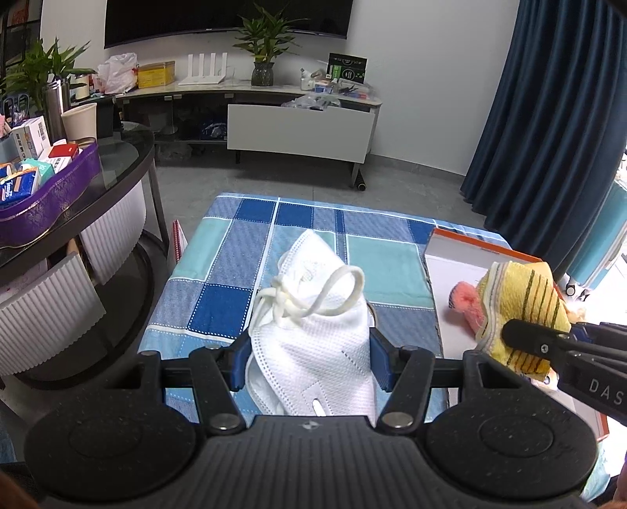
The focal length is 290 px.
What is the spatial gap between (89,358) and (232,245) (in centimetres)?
54.9

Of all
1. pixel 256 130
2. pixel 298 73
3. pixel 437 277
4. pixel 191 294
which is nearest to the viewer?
pixel 191 294

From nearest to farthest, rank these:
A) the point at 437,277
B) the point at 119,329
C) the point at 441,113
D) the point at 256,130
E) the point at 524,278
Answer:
the point at 524,278 → the point at 437,277 → the point at 119,329 → the point at 256,130 → the point at 441,113

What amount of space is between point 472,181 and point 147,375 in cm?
179.5

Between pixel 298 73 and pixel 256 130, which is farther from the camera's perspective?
pixel 298 73

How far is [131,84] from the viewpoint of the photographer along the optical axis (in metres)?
1.06

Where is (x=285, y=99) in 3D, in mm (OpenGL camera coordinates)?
(-120, 731, -1116)

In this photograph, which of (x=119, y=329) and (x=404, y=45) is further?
(x=404, y=45)

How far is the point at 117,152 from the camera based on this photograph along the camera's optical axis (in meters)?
0.47

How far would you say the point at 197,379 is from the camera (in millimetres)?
77

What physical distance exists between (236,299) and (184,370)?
24.1cm

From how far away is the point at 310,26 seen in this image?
1.07m

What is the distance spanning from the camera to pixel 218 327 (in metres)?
0.29

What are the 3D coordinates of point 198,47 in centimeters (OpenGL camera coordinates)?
(-61.4, 118.1, -114.4)

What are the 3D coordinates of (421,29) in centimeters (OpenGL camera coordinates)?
(57.7, 127.7, -109.6)

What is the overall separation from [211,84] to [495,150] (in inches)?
60.36

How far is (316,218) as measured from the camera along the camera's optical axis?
18.53 inches

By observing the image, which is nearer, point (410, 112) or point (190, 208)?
point (190, 208)

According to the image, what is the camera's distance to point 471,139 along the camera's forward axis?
4.941ft

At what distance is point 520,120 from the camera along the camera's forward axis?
3.471ft

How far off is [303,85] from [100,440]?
1.39 meters

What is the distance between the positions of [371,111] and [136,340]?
48.93 inches

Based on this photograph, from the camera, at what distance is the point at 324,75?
1263 millimetres
